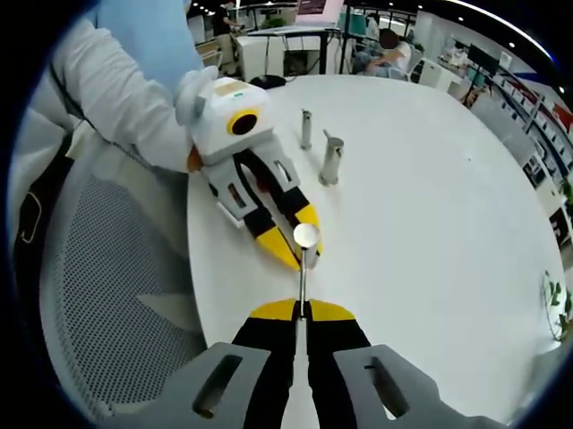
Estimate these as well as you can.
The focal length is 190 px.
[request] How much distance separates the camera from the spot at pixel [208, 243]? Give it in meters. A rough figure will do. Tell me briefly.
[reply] It's 0.20 m away.
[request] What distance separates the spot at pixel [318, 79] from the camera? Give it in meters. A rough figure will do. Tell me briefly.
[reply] I'd say 0.47 m.
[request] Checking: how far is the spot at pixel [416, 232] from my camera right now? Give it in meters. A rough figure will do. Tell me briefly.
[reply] That's 0.21 m.
